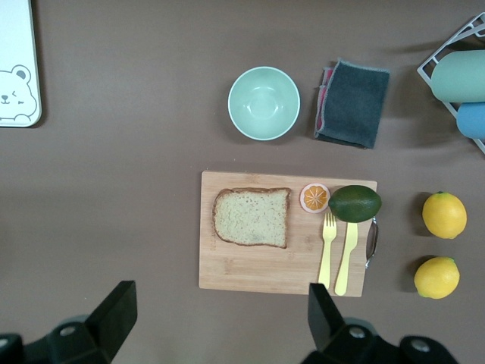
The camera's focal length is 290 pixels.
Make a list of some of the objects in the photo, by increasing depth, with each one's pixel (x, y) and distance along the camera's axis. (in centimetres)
1. teal cup: [459, 76]; 43.9 cm
2. green avocado: [349, 203]; 49.9 cm
3. yellow lemon: [444, 215]; 51.9 cm
4. dark blue cloth: [350, 112]; 52.0 cm
5. mint green bowl: [264, 103]; 52.6 cm
6. yellow lemon: [436, 277]; 53.7 cm
7. white bear tray: [20, 96]; 54.2 cm
8. orange slice: [314, 197]; 55.0 cm
9. yellow fork: [329, 233]; 55.7 cm
10. bread slice: [245, 216]; 56.2 cm
11. yellow knife: [351, 242]; 56.5 cm
12. wooden cutting board: [223, 265]; 58.3 cm

